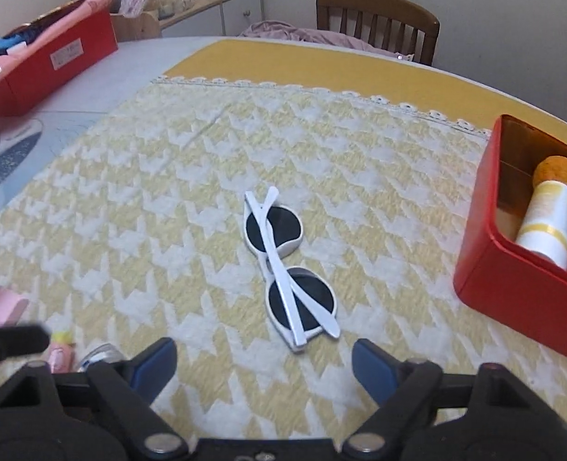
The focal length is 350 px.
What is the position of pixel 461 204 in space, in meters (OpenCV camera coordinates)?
(0.155, -0.026, 0.274)

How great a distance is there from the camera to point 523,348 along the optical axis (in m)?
0.18

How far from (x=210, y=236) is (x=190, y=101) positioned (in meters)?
0.22

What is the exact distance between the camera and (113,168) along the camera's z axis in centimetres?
31.6

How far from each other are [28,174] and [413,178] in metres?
0.43

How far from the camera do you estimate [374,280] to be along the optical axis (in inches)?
8.81

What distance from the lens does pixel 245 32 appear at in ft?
3.07

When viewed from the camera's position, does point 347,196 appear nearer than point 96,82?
Yes

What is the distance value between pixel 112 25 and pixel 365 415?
0.86 m

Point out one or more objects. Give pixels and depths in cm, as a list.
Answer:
- white tube (550,220): 19.2 cm
- red tin (552,289): 15.7 cm
- wooden chair (376,14): 93.2 cm

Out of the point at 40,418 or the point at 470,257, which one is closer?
the point at 40,418

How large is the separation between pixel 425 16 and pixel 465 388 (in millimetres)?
1030

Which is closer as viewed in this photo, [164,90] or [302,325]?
[302,325]

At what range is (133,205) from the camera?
0.28 metres

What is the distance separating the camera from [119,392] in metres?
0.07

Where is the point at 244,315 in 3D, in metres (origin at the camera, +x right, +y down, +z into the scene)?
(-0.024, 0.053, 0.208)

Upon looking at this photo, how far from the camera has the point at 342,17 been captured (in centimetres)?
102.4

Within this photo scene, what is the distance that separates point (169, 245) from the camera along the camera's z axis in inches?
9.72
